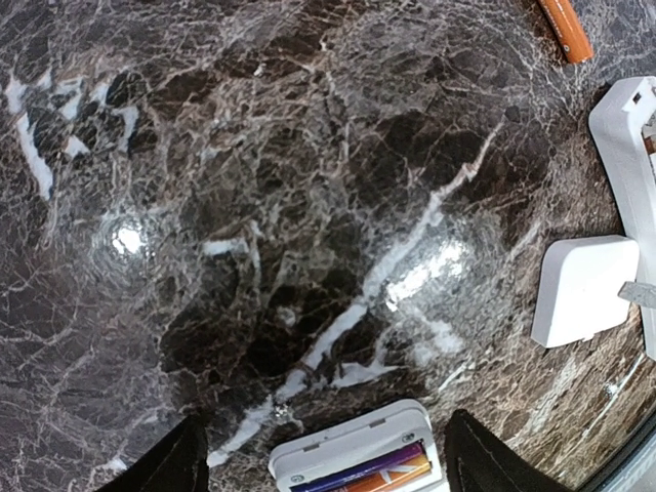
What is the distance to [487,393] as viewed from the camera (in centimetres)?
11.3

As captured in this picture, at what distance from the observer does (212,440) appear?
0.100m

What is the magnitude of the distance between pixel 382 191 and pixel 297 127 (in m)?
0.027

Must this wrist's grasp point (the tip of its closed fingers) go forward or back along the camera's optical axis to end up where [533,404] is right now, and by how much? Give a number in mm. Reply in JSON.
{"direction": "forward", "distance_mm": 28}

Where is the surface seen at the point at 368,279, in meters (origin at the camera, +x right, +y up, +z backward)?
(0.013, -0.009, -0.095)

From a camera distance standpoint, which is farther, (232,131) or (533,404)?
(533,404)

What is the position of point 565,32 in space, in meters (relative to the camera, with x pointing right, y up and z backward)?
(0.081, 0.071, -0.081)

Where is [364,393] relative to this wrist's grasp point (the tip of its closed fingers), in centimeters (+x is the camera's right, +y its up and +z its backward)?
(1.2, 0.8, -1.1)

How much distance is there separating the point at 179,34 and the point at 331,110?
44mm

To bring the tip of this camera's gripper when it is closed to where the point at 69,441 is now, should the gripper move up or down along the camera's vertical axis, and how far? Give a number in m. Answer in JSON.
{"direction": "down", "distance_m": 0.017}

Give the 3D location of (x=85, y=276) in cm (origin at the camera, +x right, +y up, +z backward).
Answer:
(-6.5, -0.8, -8.3)

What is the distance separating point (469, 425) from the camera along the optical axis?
0.078m

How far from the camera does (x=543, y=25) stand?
3.39 inches

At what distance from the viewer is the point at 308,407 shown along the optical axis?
0.102 meters

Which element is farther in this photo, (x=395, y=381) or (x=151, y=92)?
(x=395, y=381)

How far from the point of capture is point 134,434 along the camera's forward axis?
9.5 cm

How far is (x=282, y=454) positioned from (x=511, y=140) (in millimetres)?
121

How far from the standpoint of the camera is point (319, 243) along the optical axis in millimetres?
91

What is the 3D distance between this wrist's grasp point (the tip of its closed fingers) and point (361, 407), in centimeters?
1.7

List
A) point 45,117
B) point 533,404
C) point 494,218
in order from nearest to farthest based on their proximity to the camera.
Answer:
1. point 45,117
2. point 494,218
3. point 533,404

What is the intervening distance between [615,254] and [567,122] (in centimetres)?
5.2

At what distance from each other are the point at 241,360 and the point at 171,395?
26 millimetres

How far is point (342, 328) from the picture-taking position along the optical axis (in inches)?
3.83

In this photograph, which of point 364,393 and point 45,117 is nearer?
point 45,117

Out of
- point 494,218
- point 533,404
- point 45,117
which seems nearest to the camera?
point 45,117

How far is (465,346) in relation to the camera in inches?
4.17
